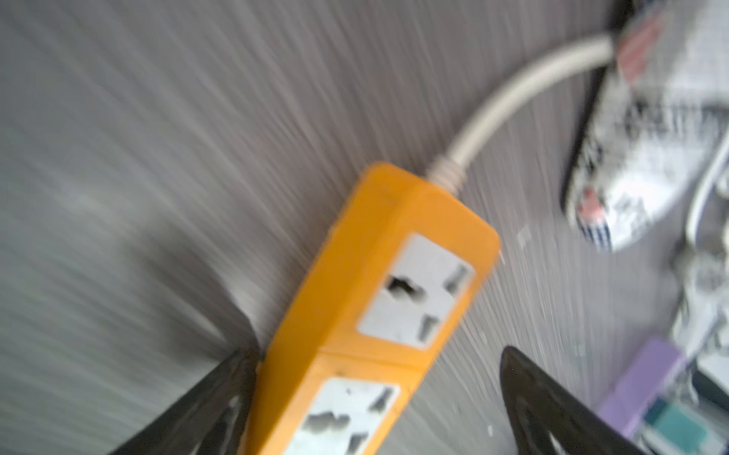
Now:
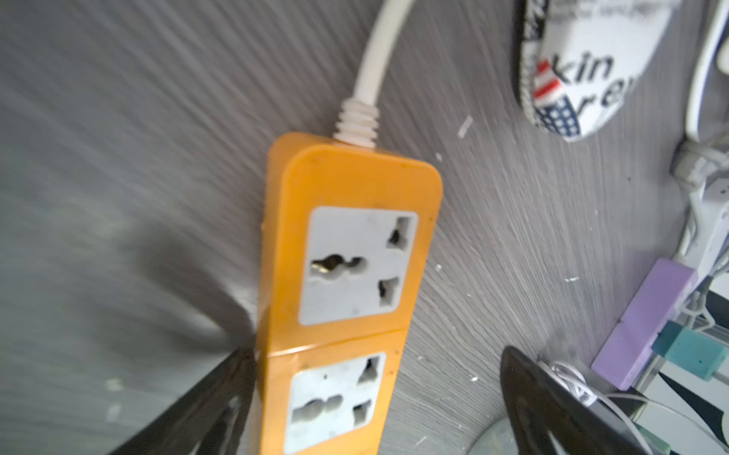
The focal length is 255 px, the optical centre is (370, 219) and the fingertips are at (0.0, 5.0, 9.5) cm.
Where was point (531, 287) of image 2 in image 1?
[546, 353]
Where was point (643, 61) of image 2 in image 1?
[664, 207]
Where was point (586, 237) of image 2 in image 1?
[596, 315]
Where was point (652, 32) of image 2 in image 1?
[671, 187]
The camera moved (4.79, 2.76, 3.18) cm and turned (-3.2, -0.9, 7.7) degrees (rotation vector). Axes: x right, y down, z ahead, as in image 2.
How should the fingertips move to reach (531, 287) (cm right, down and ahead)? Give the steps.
Same point in image 1: (546, 353)
Lens distortion: small
Corrected for the turn = (546, 353) rotated by (3.2, 0.9, -7.7) degrees = (563, 312)
Disparity in x = 563 - 531 = 32 px
Pixels from centre = 563 - 370 = 193 px
Depth = (focal length · move right - pixels from centre · move ahead) / disparity = (255 · 4.79 - 193 · 3.18) / 32 = (1221.45 - 613.74) / 32 = 607.71 / 32 = 19.0 cm
Right of the camera ≈ 12.0 cm
Down from the camera ≈ 4.8 cm
Offset = (right, down, depth) - fingertips = (12.0, 4.8, 19.0) - (0.0, 5.0, 9.5) = (12.0, -0.2, 9.5) cm
Would the fingertips close on that exact spot? no
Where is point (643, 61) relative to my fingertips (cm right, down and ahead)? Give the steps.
Same point in image 1: (664, 207)
Lens distortion: small, but non-square pixels can throw off triangulation
Estimated depth ≈ 9.9 cm
Right of the camera ≈ 10.6 cm
Down from the camera ≈ -5.8 cm
Offset = (right, down, depth) - fingertips = (10.6, -5.8, 9.9) - (0.0, 5.0, 9.5) = (10.6, -10.8, 0.4) cm
Would the fingertips close on that exact spot? no
